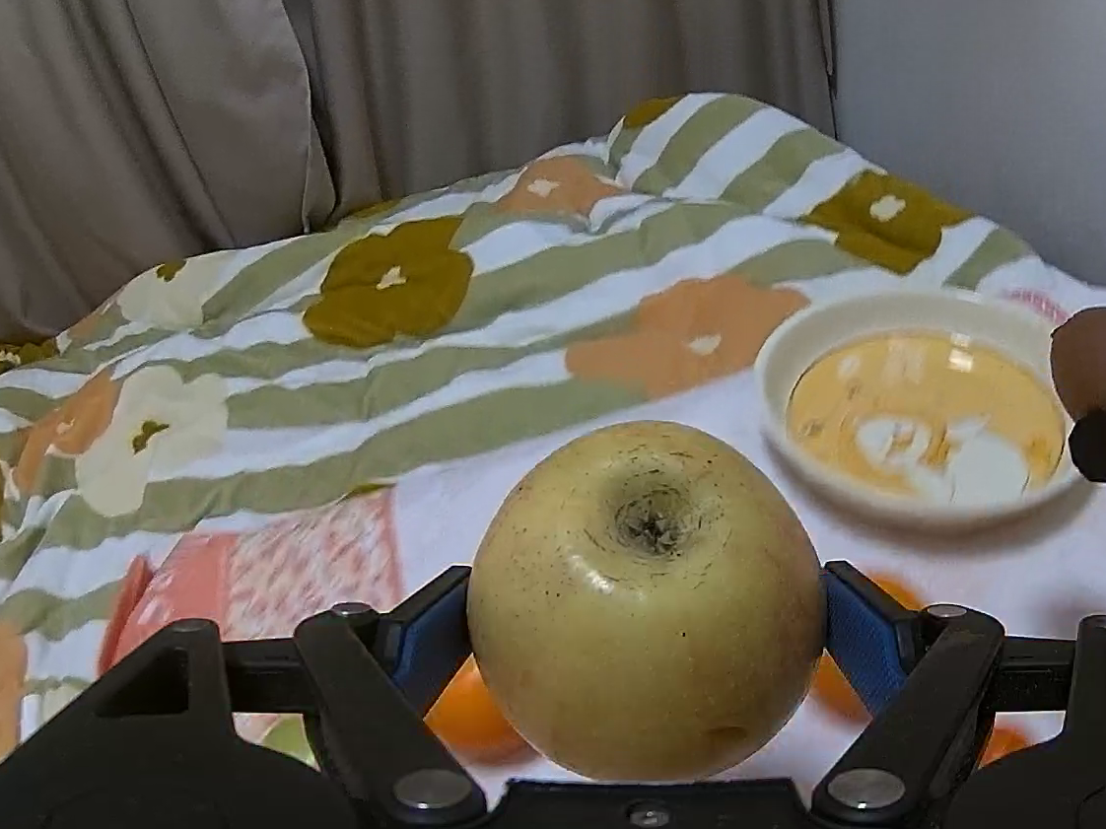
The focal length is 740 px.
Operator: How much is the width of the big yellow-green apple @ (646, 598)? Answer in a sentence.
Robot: The physical width of the big yellow-green apple @ (646, 598) comes out to 2.5 inches.
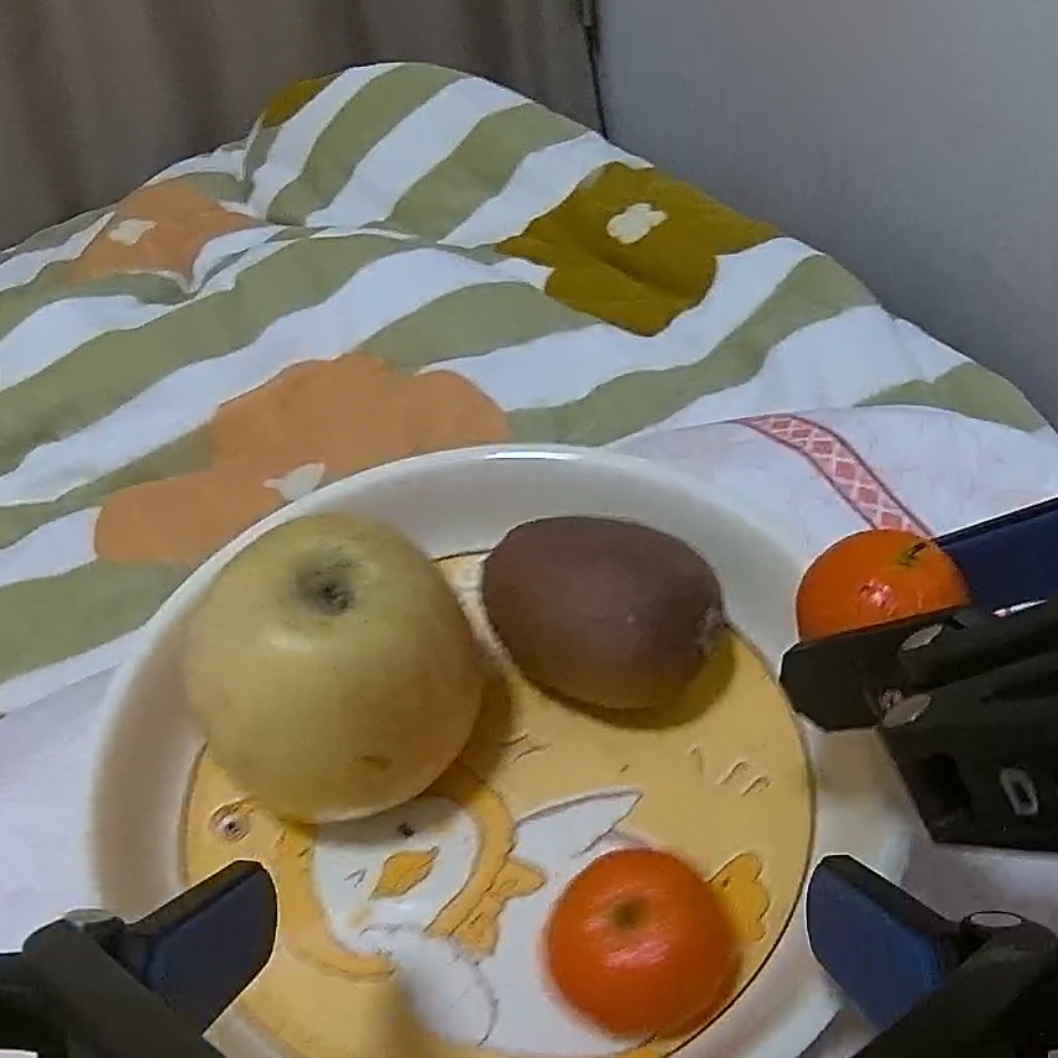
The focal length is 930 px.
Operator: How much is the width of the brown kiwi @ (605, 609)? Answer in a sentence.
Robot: The physical width of the brown kiwi @ (605, 609) comes out to 2.5 inches.
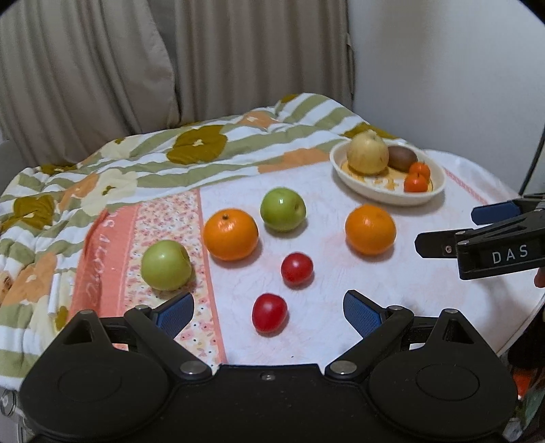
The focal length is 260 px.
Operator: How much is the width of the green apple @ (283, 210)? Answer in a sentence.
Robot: The physical width of the green apple @ (283, 210) comes out to 2.1 inches.
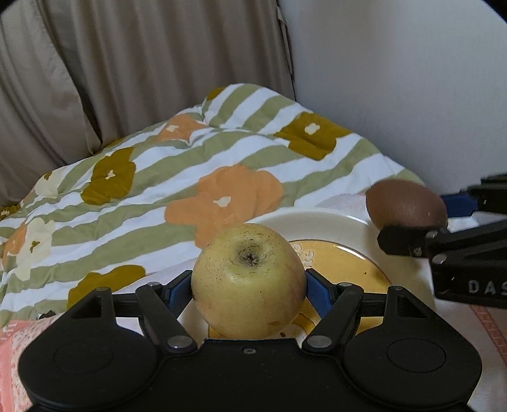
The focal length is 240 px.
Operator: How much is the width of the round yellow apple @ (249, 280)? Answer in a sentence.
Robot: The physical width of the round yellow apple @ (249, 280) comes out to 2.5 inches.
